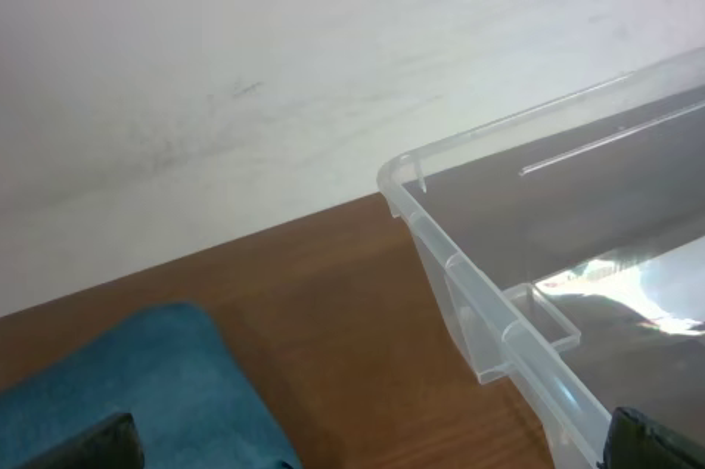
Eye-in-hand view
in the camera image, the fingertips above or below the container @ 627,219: Below.
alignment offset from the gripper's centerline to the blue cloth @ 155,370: 15.5 centimeters to the left and 13.9 centimeters down.
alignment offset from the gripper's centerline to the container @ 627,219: 19.3 centimeters to the right and 5.7 centimeters down.
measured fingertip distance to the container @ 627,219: 34.2 centimeters.
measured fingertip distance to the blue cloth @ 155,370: 28.5 centimeters.
